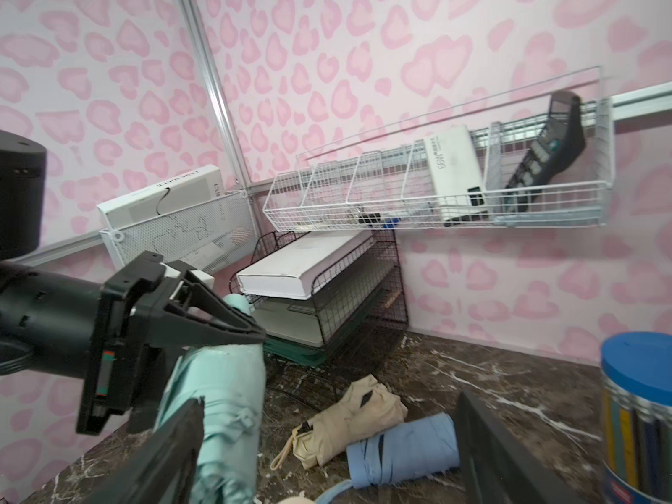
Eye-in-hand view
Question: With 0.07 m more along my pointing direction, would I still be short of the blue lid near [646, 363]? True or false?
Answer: True.

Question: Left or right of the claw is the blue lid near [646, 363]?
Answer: Right.

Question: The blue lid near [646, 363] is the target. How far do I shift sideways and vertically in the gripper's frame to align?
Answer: 0.253 m right, then 0.082 m down.

